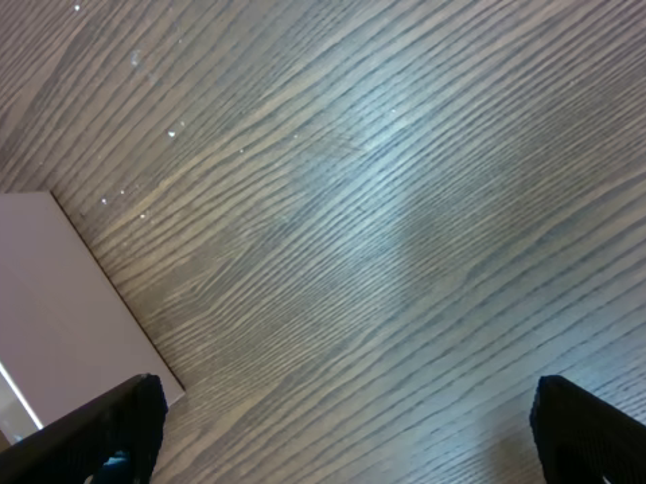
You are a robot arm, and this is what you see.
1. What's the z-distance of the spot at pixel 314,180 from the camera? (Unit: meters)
Close to 0.282 metres.
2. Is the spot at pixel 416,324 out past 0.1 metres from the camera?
Yes.
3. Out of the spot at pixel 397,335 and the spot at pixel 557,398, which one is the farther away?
The spot at pixel 397,335 is further.
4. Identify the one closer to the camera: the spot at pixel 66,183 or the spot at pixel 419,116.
The closer one is the spot at pixel 419,116.
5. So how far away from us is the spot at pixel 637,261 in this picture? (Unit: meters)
I'd say 0.239 metres.
